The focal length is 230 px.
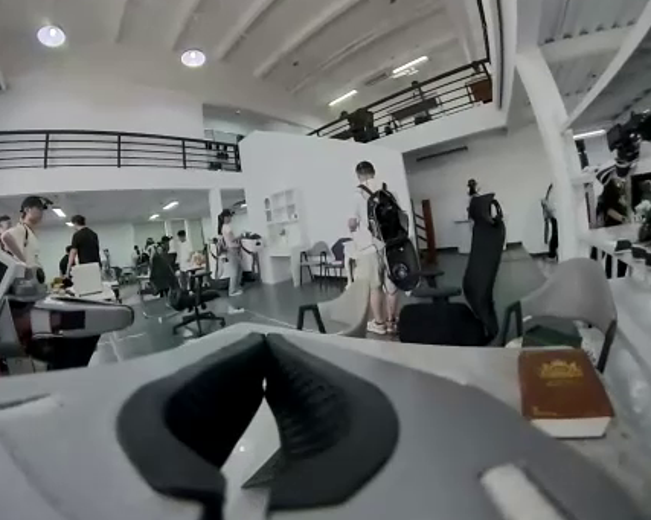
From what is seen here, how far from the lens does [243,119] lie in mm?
6153

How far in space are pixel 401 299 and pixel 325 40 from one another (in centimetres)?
672.4

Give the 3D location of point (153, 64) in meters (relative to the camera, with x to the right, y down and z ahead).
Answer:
(-4.007, -4.777, 3.302)

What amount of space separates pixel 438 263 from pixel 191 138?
631.6 centimetres

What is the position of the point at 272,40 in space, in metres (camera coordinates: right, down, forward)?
(-1.094, -5.875, 4.388)

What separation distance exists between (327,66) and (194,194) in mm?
5672

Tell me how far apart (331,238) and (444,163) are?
10.581 feet

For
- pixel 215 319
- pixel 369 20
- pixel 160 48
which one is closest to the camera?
pixel 215 319

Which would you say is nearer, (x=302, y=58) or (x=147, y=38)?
(x=147, y=38)

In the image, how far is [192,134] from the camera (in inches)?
176.14

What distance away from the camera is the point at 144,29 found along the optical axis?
2512 mm

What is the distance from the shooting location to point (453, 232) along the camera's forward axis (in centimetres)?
524.5

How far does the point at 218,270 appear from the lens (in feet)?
14.672

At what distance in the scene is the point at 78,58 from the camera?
1898 mm

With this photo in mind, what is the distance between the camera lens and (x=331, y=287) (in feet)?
13.574

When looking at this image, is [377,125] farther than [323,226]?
Yes

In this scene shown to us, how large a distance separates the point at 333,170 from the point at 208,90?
4.356 metres

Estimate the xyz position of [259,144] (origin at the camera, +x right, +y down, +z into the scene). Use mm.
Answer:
(-1478, -2756, 4845)

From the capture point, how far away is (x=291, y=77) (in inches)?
237.10

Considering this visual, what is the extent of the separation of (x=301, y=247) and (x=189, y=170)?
10.341 ft

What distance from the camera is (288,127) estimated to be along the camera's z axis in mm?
7450

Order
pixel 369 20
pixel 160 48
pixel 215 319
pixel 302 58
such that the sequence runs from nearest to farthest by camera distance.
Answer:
pixel 215 319 → pixel 160 48 → pixel 369 20 → pixel 302 58

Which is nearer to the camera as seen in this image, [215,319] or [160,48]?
[215,319]
